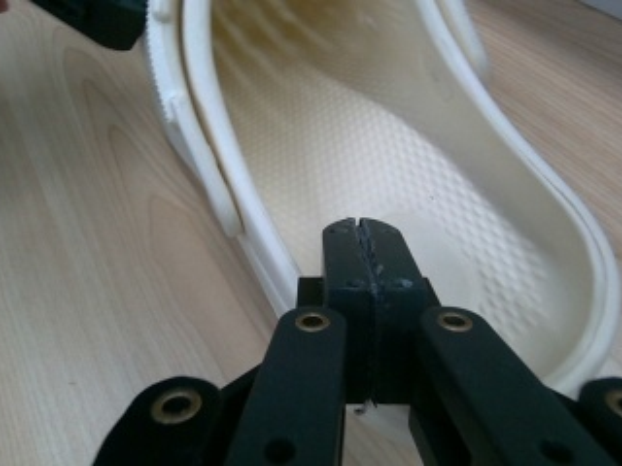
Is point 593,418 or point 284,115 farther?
point 284,115

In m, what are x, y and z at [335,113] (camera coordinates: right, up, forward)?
(0.011, 0.054, 0.191)

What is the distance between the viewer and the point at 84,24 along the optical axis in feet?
0.546

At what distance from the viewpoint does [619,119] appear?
167mm

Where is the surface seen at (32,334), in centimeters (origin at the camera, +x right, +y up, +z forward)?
(-12.0, -4.4, 18.4)

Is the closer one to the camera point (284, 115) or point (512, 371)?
point (512, 371)

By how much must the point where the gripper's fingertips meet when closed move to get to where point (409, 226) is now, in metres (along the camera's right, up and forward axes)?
(0.025, 0.009, 0.049)

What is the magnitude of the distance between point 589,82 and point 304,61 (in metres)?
0.127

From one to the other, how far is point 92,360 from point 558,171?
201 millimetres

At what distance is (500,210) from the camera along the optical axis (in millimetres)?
152

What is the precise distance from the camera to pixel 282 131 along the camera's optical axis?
0.632ft

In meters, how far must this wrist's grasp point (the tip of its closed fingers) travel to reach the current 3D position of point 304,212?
0.066

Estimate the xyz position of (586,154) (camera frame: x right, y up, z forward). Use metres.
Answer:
(0.109, 0.031, 0.164)

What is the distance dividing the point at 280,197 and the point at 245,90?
0.195 ft

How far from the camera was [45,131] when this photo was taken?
24.2cm

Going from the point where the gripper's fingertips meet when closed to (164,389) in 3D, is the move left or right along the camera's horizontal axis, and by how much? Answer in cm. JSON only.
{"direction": "left", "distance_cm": 3.3}

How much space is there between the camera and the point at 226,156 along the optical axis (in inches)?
5.02

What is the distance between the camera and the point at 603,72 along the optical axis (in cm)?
17.9

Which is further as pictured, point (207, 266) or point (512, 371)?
point (207, 266)

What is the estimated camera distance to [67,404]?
0.166 metres

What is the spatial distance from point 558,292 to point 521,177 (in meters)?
0.044

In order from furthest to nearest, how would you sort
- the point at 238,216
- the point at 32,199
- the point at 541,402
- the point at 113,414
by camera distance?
the point at 32,199
the point at 113,414
the point at 238,216
the point at 541,402

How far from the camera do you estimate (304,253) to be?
16.6 centimetres

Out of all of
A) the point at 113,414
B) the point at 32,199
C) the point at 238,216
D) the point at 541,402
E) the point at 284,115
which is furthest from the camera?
the point at 32,199

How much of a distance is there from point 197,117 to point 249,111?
0.216ft

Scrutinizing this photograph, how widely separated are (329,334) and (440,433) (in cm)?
2.4

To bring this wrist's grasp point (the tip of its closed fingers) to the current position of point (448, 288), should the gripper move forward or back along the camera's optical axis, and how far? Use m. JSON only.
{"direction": "forward", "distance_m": 0.027}
